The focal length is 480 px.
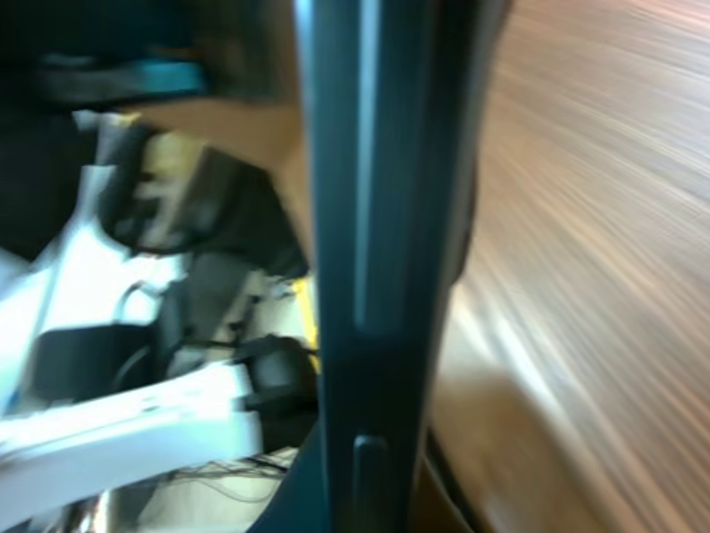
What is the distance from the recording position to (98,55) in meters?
0.154

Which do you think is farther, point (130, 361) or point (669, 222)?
point (130, 361)

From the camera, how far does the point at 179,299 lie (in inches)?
98.96

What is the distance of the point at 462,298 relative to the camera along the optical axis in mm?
435

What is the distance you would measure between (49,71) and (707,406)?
0.345 meters

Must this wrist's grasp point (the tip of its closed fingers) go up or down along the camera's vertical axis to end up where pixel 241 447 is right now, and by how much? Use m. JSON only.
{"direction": "down", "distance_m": 0.097}

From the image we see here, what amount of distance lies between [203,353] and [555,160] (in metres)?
2.429

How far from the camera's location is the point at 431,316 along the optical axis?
50 mm

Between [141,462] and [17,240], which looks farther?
[141,462]

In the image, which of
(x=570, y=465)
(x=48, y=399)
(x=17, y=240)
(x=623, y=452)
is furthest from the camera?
(x=48, y=399)

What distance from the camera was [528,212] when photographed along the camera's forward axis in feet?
1.290

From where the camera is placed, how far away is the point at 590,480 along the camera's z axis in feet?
1.009

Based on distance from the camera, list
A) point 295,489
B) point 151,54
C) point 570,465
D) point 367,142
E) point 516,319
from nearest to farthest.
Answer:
point 367,142, point 295,489, point 151,54, point 570,465, point 516,319

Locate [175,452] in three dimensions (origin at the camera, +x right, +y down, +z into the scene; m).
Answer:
(-0.126, 0.131, 0.339)

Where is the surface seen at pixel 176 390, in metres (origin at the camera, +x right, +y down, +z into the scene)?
(-0.132, 0.092, 0.358)

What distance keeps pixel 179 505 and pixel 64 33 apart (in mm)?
2901

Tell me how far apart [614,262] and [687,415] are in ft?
0.343

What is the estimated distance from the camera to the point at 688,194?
295 mm

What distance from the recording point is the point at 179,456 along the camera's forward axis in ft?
1.121

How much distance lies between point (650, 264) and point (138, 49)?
310 mm

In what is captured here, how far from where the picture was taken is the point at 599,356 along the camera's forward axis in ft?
1.049

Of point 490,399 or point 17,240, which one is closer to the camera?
point 17,240

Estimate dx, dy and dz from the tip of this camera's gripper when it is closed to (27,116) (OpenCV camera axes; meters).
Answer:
(-0.103, -0.081, 0.054)

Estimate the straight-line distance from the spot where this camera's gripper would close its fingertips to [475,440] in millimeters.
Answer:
329

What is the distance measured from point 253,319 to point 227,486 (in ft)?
2.687

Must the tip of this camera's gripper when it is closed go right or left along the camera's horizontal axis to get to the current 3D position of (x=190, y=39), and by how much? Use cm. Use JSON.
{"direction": "left", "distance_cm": 5.7}

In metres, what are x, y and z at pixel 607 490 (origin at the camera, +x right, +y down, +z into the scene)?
(0.160, 0.142, 0.298)
